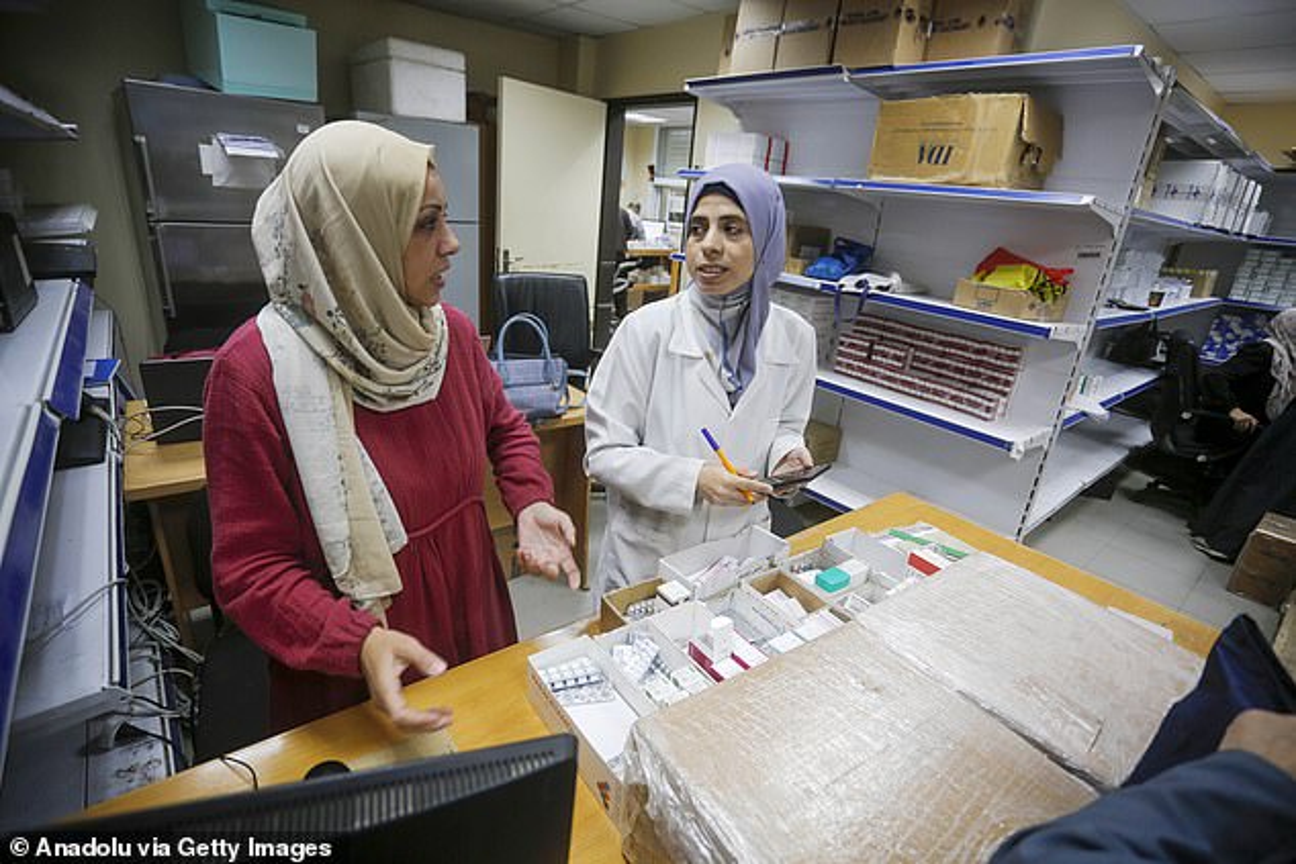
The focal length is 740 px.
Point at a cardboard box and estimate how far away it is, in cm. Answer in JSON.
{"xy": [967, 141], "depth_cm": 181.4}
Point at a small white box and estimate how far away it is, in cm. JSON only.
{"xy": [722, 548], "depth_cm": 110.2}
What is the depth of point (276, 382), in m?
0.85
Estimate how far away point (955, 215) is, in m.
2.20
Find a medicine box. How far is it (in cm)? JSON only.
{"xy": [589, 717], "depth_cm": 83.8}
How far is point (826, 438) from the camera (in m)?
2.68
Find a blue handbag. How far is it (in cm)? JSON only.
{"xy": [532, 372], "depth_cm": 206.4}
